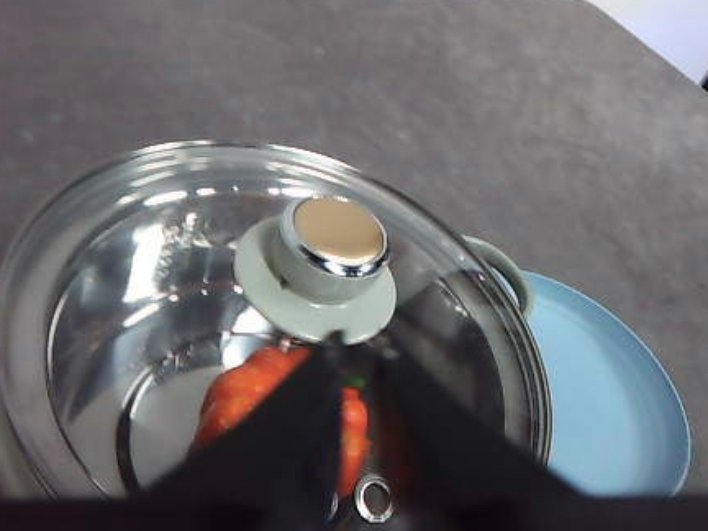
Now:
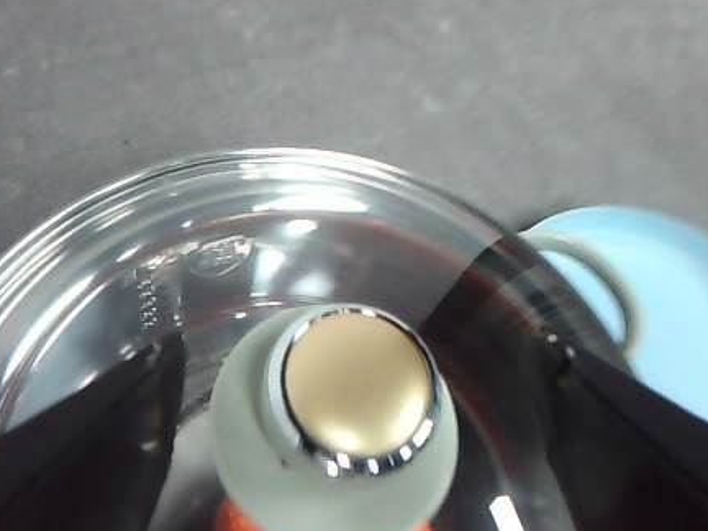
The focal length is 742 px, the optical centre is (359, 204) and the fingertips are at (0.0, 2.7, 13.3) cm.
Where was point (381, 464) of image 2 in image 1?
[351, 271]
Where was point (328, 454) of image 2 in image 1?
[318, 261]
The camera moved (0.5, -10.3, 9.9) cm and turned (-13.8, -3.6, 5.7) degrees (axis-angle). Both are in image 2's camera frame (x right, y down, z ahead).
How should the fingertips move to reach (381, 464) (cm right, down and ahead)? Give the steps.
Match in image 1: (351, 271)
Lens distortion: small
With the camera's turn undone = (351, 271) rotated by (13.8, 3.6, -5.7) degrees = (396, 90)
Parallax in y = 90 - 464 = -374 px
Pixels from centre = 90 - 204 = -114 px
Depth = (focal length * move down - pixels from centre * move ahead) / parallax = (742 * (-10.3) - (-114) * 9.9) / (-374) = (-7642.6 - (-1128.6)) / (-374) = -6514 / (-374) = 17.4 cm
Right of the camera = (x - centre x) * depth / focal length = (381 - 359) * 17.4 / 742 = 0.5 cm
Down from the camera = (y - centre y) * depth / focal length = (464 - 204) * 17.4 / 742 = 6.1 cm
Offset = (right, down, depth) - fingertips = (0.5, 6.1, 17.4) - (0.0, 2.7, 13.3) = (0.5, 3.4, 4.1) cm
Between the fingers? no
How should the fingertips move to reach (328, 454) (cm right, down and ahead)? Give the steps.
Match in image 1: (318, 261)
Lens distortion: small
With the camera's turn undone = (318, 261) rotated by (13.8, 3.6, -5.7) degrees = (362, 83)
Parallax in y = 83 - 454 = -371 px
Pixels from centre = 83 - 204 = -121 px
Depth = (focal length * move down - pixels from centre * move ahead) / parallax = (742 * (-10.3) - (-121) * 9.9) / (-371) = (-7642.6 - (-1197.9)) / (-371) = -6444.7 / (-371) = 17.4 cm
Right of the camera = (x - centre x) * depth / focal length = (328 - 359) * 17.4 / 742 = -0.7 cm
Down from the camera = (y - centre y) * depth / focal length = (454 - 204) * 17.4 / 742 = 5.9 cm
Offset = (right, down, depth) - fingertips = (-0.7, 5.9, 17.4) - (0.0, 2.7, 13.3) = (-0.7, 3.2, 4.1) cm
Between the fingers? no
